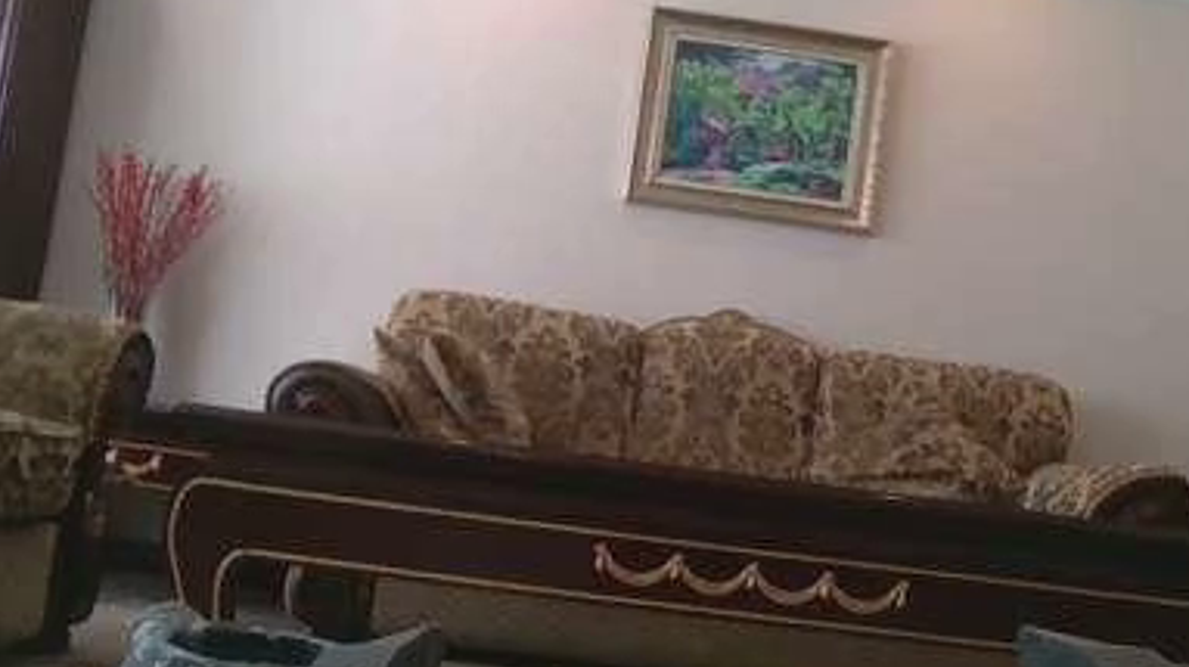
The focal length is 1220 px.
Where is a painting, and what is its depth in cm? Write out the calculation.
Location: (759, 116)
Edge pixels: (642, 104), (879, 136)
Size in the image = sqrt((879 - 642)**2 + (136 - 104)**2) = 239 px
Actual size ~ 77.6 cm
Depth = focal length * actual size / size in the image = 1220 * 77.6 / 239 = 396.1 cm
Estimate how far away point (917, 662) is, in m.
2.75
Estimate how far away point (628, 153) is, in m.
3.94
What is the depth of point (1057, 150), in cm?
399.7
